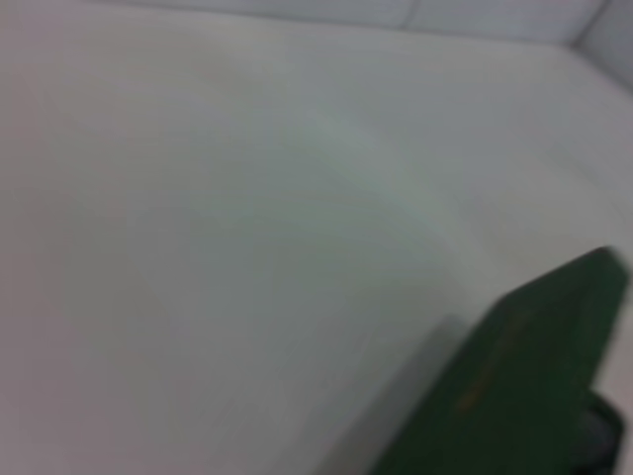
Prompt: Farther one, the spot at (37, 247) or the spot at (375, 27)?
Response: the spot at (375, 27)

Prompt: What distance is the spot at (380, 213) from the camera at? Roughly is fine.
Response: approximately 35 cm

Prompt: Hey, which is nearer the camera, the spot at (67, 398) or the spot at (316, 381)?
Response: the spot at (67, 398)

